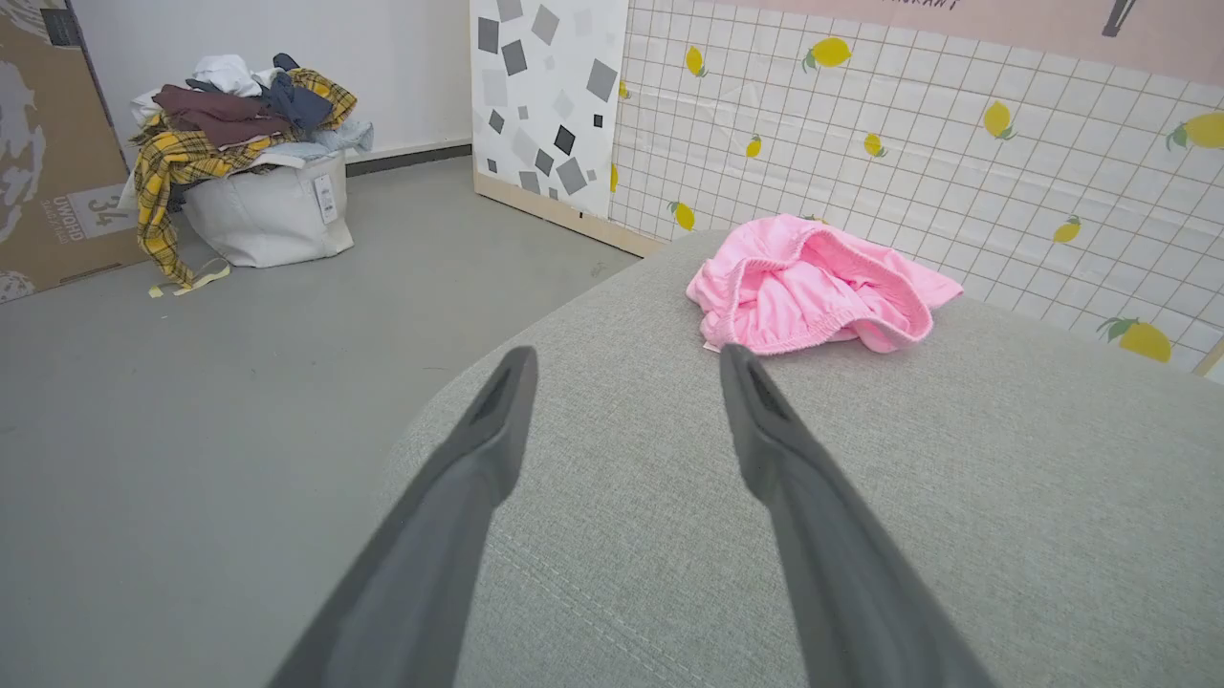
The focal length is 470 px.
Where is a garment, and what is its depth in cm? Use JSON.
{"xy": [813, 287], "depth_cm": 36.3}
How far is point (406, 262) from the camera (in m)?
1.220
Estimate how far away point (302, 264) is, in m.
1.172
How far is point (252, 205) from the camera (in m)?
1.030
